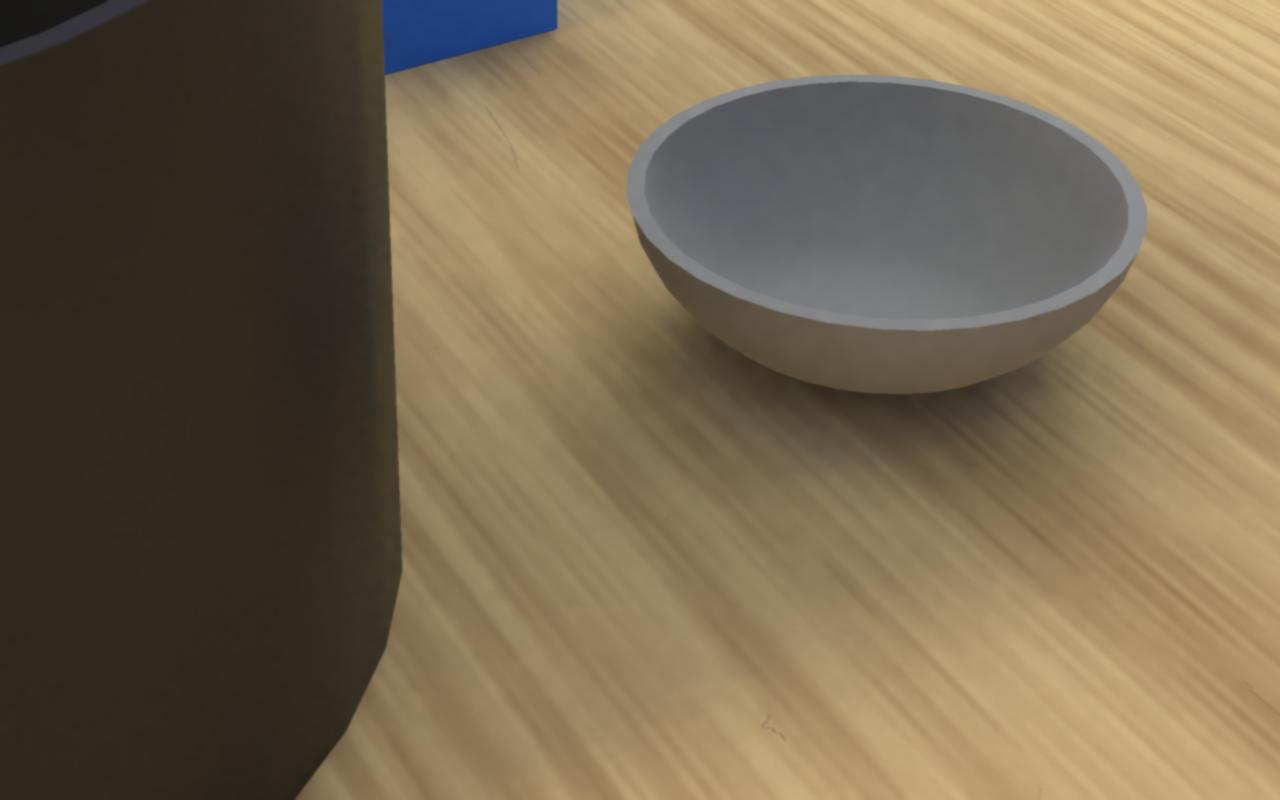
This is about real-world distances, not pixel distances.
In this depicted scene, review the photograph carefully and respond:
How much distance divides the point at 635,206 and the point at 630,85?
103 millimetres

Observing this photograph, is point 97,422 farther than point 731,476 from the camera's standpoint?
No

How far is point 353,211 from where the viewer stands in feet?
0.776

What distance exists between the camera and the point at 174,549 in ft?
0.710

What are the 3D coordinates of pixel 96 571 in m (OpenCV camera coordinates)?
(-0.056, 0.018, 0.208)

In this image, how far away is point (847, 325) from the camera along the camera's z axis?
0.993ft

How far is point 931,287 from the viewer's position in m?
0.355

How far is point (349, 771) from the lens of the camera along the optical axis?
0.263 m

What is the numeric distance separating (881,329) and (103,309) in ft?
0.459

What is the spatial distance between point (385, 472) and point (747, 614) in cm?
5.7

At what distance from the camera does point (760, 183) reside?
0.368 meters

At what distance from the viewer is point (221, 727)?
23.7 centimetres

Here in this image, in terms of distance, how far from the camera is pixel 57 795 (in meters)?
0.218

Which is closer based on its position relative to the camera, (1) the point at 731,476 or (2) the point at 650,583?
(2) the point at 650,583

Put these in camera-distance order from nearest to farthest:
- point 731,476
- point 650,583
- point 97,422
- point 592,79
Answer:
1. point 97,422
2. point 650,583
3. point 731,476
4. point 592,79

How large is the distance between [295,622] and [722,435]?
0.327 ft

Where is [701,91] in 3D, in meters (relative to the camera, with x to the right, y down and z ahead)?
(0.013, -0.066, 0.426)

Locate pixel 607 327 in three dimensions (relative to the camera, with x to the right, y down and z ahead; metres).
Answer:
(-0.006, -0.013, 0.351)

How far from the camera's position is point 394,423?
0.278 m

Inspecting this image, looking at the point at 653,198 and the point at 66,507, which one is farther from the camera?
the point at 653,198

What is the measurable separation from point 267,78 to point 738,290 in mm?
119

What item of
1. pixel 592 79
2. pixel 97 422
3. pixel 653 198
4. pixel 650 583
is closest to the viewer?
pixel 97 422

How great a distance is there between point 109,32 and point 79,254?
0.070 ft
